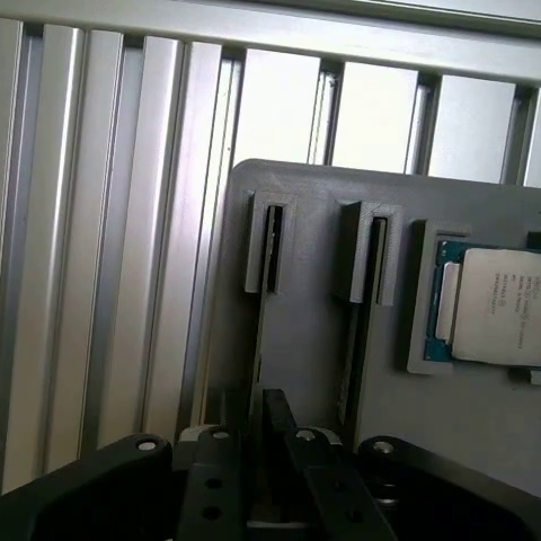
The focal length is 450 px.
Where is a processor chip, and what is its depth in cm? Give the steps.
Pixel: (504, 308)
Edges: (501, 364), (515, 250)
Apparent span = √((515 - 501)² + (364 - 250)²) = 115 px
Real span ≈ 4.2 cm
Distance from the camera = focal length × real span / apparent span = 450 × 4.2 / 115 = 16.4 cm
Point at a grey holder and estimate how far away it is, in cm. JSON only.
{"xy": [308, 337], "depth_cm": 17.6}
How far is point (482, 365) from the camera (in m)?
0.176
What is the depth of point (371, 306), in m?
0.147
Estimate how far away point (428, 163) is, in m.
0.179
